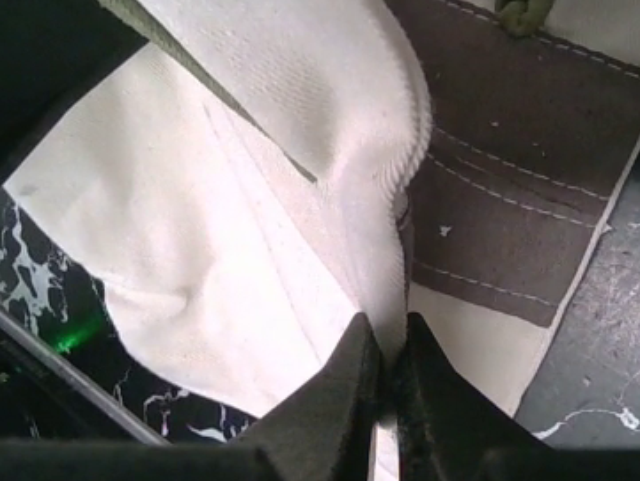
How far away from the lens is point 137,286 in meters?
0.210

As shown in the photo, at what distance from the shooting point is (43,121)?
145 millimetres

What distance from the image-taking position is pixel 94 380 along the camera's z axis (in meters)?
0.352

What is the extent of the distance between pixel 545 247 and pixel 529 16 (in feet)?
0.199

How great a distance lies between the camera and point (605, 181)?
170mm

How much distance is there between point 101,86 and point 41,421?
0.239 m

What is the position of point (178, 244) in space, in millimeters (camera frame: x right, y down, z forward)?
(-39, 1, 201)

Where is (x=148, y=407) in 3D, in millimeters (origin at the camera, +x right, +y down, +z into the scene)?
(-78, 77, 332)

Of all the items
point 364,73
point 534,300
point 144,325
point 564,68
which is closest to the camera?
point 364,73

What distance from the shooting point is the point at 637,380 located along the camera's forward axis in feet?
0.599

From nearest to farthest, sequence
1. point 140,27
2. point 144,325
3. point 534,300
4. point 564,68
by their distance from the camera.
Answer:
point 140,27 → point 564,68 → point 534,300 → point 144,325

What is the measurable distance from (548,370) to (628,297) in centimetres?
3.5

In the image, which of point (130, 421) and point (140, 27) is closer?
point (140, 27)

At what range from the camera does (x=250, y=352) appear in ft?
0.680

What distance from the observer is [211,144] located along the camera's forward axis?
0.181 metres

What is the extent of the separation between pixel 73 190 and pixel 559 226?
0.430ft

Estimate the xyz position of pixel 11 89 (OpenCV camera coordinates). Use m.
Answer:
(-0.058, -0.029, 0.138)

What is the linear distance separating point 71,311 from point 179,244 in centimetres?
16.4

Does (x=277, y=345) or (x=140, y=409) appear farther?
(x=140, y=409)

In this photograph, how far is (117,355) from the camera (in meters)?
0.332

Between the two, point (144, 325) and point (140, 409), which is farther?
point (140, 409)

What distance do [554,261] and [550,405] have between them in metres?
0.047

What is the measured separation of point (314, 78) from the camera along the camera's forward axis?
11.2 cm
